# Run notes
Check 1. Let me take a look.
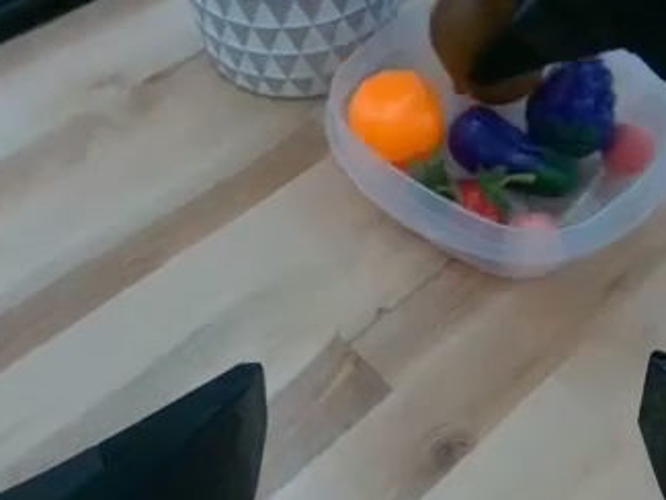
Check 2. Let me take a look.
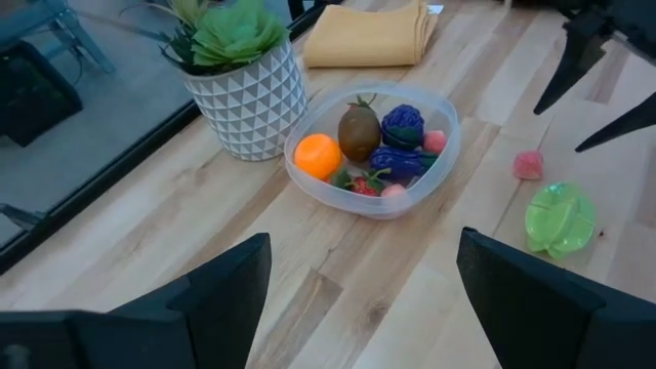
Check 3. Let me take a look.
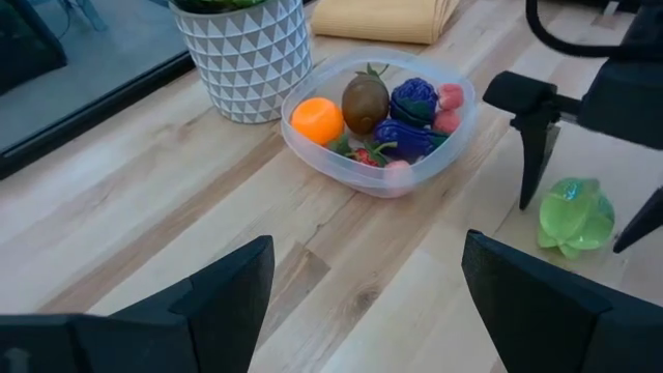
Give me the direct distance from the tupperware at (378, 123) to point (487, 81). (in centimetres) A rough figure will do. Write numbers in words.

Eighteen centimetres

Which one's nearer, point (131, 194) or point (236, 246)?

Point (236, 246)

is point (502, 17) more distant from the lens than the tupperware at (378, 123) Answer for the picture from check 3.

Yes

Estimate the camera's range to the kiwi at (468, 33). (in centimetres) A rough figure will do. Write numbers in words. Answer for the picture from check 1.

Thirty-two centimetres

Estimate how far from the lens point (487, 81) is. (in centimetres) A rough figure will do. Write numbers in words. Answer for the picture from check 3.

Forty-one centimetres

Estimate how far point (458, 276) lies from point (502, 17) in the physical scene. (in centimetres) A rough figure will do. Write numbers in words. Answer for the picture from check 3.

Forty-three centimetres

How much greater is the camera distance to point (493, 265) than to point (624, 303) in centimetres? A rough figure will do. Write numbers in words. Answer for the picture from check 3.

Three centimetres

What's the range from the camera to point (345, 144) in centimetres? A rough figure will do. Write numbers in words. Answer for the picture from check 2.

Thirty-seven centimetres

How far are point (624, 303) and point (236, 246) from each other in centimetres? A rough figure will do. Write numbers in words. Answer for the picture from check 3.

Twenty-eight centimetres

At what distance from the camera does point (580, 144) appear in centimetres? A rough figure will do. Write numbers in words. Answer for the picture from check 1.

Thirty-four centimetres

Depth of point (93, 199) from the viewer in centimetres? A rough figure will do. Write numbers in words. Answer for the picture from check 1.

Thirty-eight centimetres

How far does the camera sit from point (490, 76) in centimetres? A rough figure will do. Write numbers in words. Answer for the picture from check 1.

Thirty-one centimetres

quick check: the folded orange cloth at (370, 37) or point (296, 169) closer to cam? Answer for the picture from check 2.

Point (296, 169)

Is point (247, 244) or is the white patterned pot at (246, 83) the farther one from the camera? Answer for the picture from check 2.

The white patterned pot at (246, 83)

